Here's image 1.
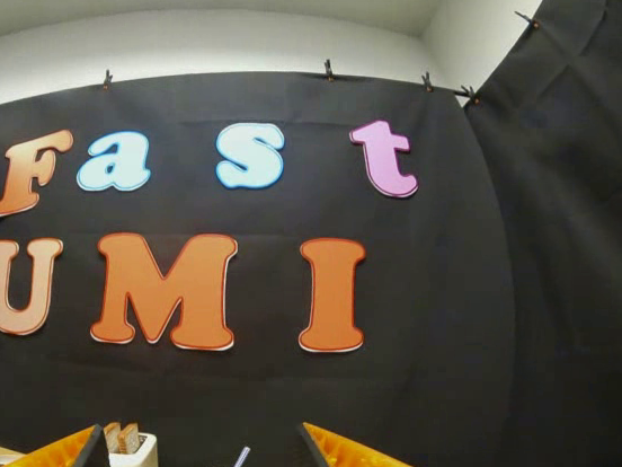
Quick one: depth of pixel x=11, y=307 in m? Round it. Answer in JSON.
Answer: {"estimate_m": 0.71}
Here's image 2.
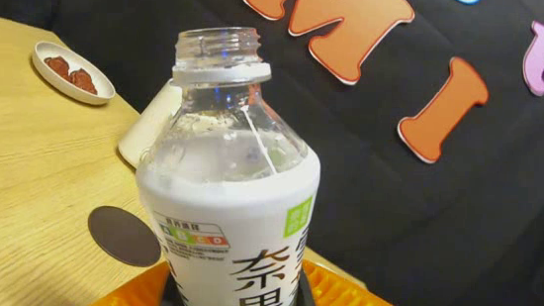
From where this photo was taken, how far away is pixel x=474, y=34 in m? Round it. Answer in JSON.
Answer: {"estimate_m": 0.67}
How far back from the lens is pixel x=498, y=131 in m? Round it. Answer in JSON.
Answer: {"estimate_m": 0.71}
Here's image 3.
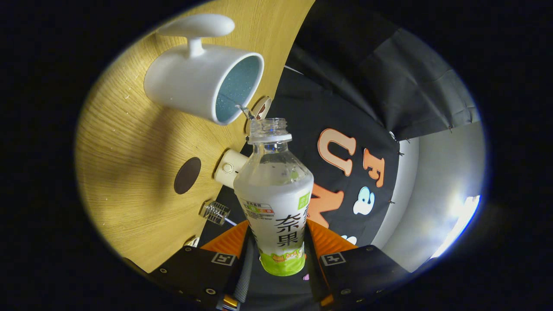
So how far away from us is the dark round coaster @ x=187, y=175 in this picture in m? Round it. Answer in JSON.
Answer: {"estimate_m": 0.29}
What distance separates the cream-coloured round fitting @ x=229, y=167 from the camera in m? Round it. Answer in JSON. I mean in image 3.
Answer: {"estimate_m": 0.42}
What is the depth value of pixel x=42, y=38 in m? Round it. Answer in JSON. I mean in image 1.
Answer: {"estimate_m": 1.64}
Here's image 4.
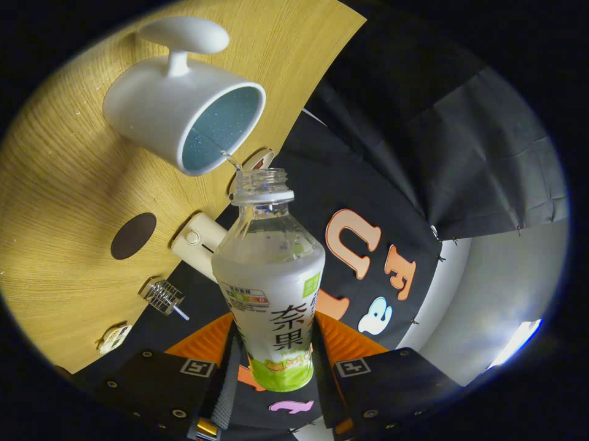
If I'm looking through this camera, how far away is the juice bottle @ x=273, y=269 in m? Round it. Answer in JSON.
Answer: {"estimate_m": 0.08}
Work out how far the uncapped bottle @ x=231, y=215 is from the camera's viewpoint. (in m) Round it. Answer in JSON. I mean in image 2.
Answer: {"estimate_m": 0.08}
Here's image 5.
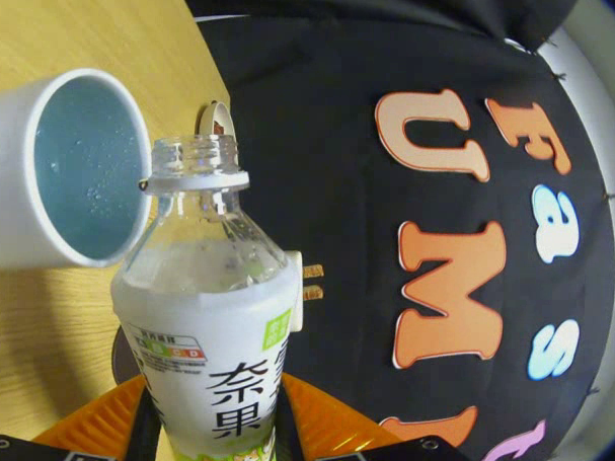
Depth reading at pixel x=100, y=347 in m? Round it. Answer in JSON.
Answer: {"estimate_m": 0.24}
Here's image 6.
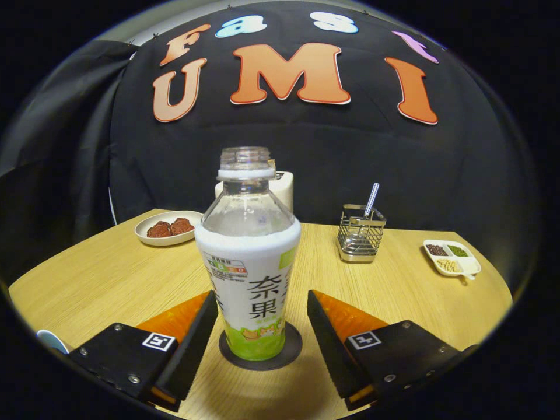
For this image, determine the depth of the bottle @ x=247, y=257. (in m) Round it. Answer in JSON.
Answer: {"estimate_m": 0.08}
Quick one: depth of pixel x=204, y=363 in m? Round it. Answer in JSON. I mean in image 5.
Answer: {"estimate_m": 0.08}
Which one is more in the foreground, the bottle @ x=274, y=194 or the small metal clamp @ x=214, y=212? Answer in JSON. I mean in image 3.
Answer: {"estimate": "bottle"}
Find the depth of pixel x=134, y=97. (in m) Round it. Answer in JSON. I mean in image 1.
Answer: {"estimate_m": 1.06}
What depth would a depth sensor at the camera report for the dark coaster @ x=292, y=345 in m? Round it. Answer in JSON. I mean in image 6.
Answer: {"estimate_m": 0.14}
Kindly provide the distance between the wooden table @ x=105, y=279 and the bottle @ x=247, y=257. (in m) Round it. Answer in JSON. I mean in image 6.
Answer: {"estimate_m": 0.38}
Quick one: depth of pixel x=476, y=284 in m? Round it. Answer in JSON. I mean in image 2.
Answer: {"estimate_m": 0.76}
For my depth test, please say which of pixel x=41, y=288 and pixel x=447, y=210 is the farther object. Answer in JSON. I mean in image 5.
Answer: {"estimate": "pixel x=447, y=210"}
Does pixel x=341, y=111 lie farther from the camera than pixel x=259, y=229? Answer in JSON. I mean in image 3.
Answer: {"estimate": true}
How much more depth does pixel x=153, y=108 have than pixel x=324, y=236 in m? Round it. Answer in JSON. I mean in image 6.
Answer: {"estimate_m": 0.12}
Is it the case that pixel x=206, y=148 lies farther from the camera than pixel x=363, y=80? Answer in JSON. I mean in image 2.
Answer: {"estimate": false}
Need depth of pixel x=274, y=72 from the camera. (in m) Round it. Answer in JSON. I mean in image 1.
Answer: {"estimate_m": 1.16}
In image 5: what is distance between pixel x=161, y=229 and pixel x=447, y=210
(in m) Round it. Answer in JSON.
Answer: {"estimate_m": 0.75}
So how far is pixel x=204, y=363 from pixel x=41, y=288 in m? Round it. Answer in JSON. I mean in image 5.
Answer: {"estimate_m": 0.19}
